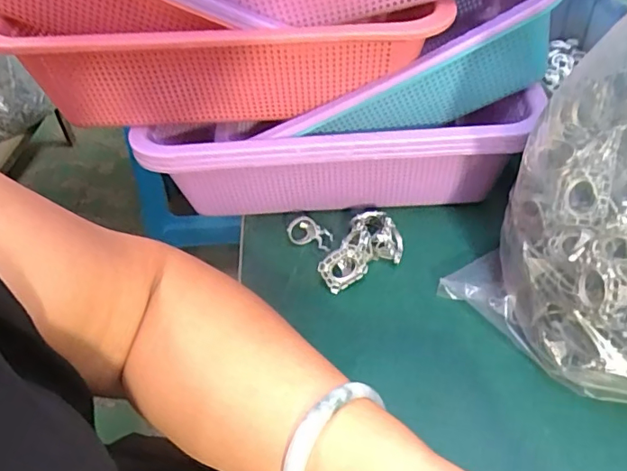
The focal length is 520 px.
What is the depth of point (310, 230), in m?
0.40
